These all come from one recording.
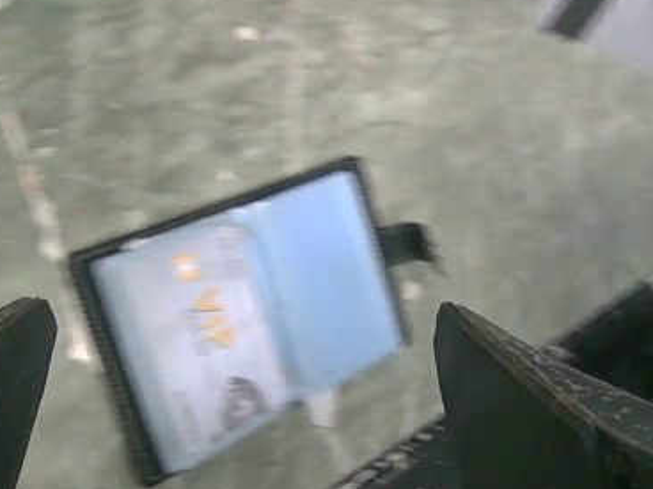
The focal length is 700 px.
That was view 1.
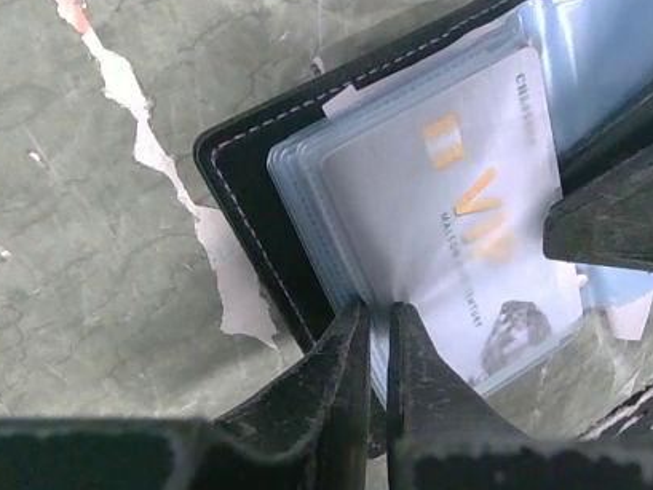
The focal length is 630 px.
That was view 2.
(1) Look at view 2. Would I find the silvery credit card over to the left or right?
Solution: right
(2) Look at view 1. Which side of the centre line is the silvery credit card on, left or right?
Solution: left
